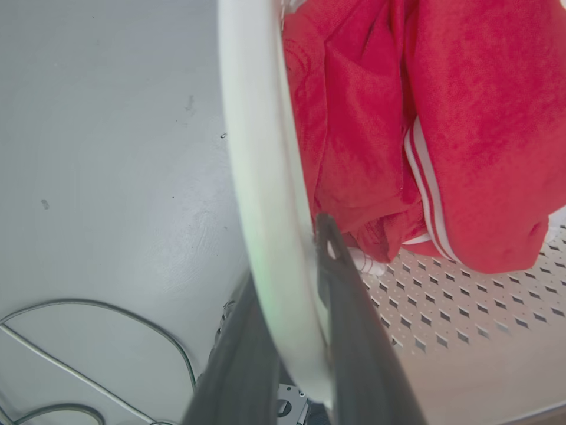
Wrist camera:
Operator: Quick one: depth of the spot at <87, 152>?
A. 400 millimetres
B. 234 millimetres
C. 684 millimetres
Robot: A. 400 millimetres
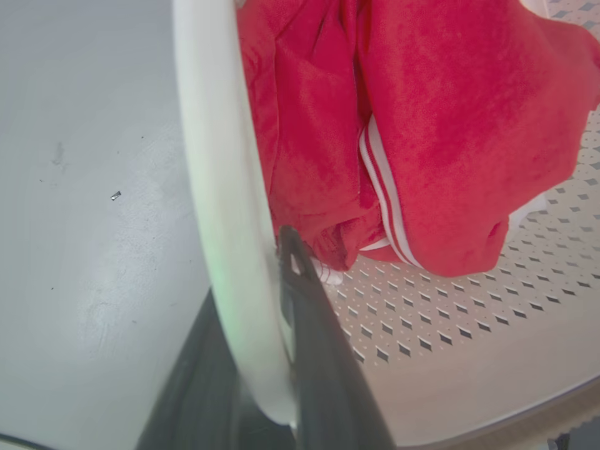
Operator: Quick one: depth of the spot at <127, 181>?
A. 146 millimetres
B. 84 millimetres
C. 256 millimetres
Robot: C. 256 millimetres
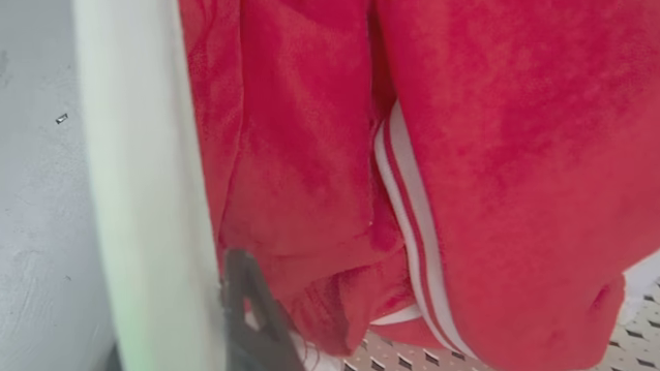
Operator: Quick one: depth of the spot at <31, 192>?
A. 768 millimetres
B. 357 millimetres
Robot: B. 357 millimetres
